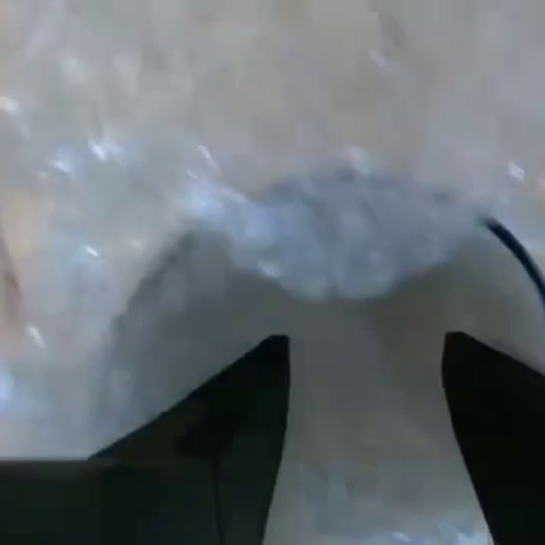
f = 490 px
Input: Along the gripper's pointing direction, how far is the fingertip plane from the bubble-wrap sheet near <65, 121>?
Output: Looks like 7 cm.
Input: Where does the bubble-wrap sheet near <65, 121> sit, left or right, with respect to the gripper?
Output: It's left for the bubble-wrap sheet near <65, 121>.
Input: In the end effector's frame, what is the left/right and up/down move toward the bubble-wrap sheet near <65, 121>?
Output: Move 10 cm to the left and 5 cm up.
